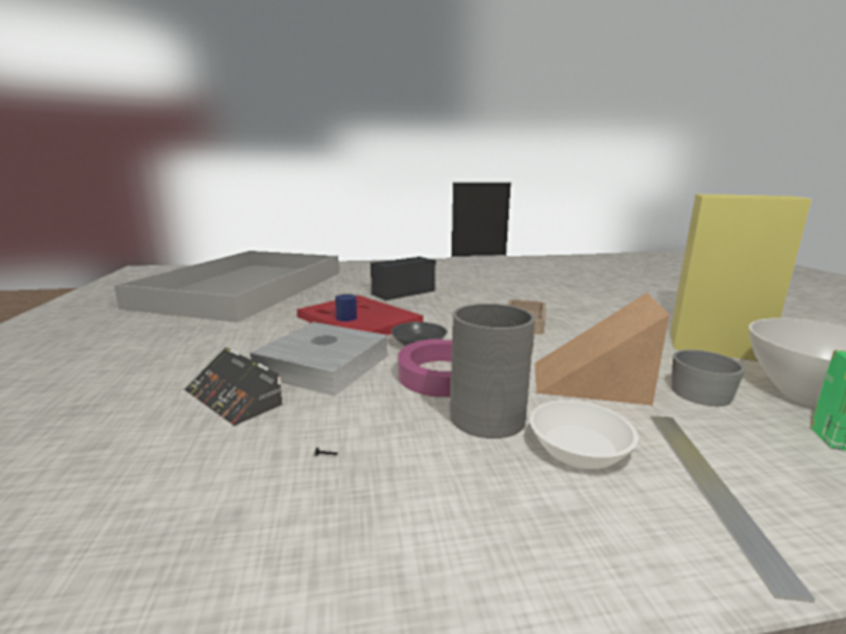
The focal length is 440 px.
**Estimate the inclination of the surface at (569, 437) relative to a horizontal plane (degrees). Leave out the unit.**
0

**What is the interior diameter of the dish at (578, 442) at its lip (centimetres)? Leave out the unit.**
7.9

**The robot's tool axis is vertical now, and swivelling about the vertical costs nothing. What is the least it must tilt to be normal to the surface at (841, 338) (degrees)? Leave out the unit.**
71

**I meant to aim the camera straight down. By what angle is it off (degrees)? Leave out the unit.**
71

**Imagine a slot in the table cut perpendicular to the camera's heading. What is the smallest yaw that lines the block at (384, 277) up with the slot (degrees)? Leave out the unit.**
37

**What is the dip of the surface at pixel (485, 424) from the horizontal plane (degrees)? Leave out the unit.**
90

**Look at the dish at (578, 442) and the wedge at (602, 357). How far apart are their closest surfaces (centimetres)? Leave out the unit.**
4.6

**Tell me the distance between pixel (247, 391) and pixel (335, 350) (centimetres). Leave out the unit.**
10.6

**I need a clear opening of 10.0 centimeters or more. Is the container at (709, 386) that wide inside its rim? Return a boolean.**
False

